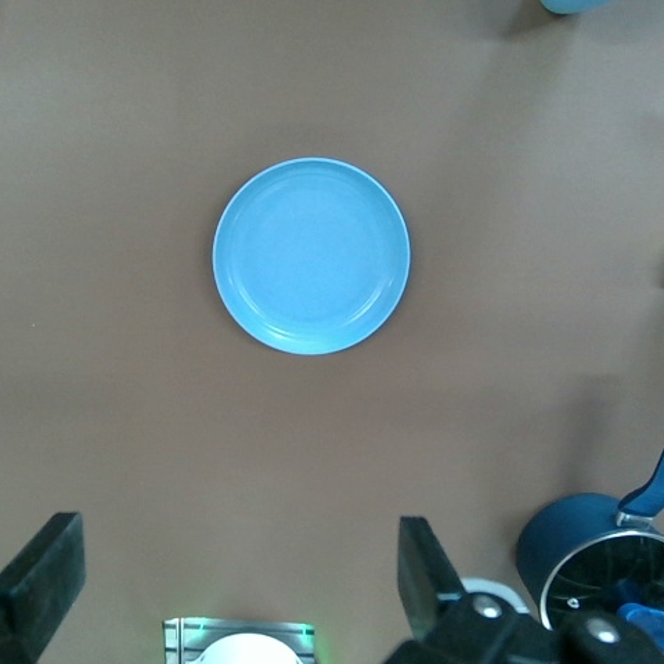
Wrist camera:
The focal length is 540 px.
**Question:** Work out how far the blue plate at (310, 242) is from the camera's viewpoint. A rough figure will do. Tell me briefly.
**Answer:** From the viewpoint of this photo, the blue plate at (310, 242) is 55 cm away.

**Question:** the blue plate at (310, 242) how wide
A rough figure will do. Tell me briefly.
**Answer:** To fit around the blue plate at (310, 242), the fingers should spread 20 cm.

